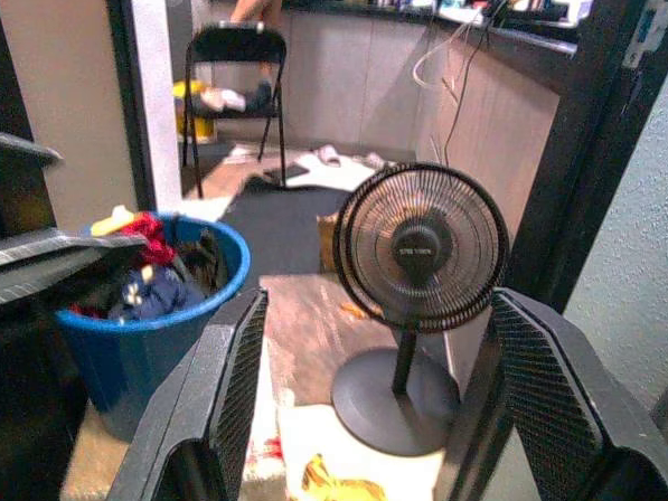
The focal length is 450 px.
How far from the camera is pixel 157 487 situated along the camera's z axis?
0.063 m

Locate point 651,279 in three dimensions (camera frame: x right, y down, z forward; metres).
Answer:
(0.318, 0.028, 0.456)

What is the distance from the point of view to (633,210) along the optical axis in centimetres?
43.6

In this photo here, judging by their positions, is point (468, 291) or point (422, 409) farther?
point (422, 409)

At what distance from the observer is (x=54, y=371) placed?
737 millimetres

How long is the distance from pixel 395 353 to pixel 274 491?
56.6cm

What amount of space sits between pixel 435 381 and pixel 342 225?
1.715 ft

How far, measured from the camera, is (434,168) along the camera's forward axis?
2.631 ft

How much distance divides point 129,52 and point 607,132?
3.980ft

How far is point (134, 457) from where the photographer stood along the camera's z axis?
6.7 centimetres

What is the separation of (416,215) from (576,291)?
369 mm

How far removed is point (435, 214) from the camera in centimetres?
81.7

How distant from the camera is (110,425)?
27.64 inches

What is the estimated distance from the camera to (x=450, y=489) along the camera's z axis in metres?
0.807

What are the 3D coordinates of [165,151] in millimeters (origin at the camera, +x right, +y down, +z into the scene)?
(-556, -326, 1496)

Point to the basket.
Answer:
(166,310)

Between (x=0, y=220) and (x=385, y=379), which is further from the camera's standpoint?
(x=385, y=379)

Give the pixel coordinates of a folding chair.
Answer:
(238, 58)

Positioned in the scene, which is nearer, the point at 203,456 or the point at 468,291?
the point at 203,456
